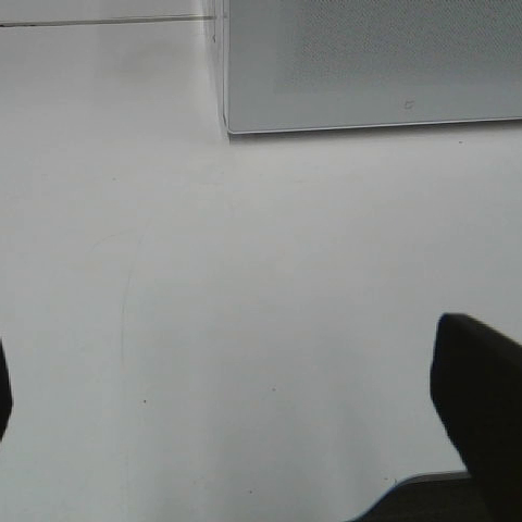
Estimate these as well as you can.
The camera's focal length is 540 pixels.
In the image from the wrist camera, what shift lines the gripper up on the microwave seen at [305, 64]? Measure in millimetres.

right: 81, then up: 46

What distance along the pointing axis separates the jaws from the microwave? Measure in millimetres. Number only.

406

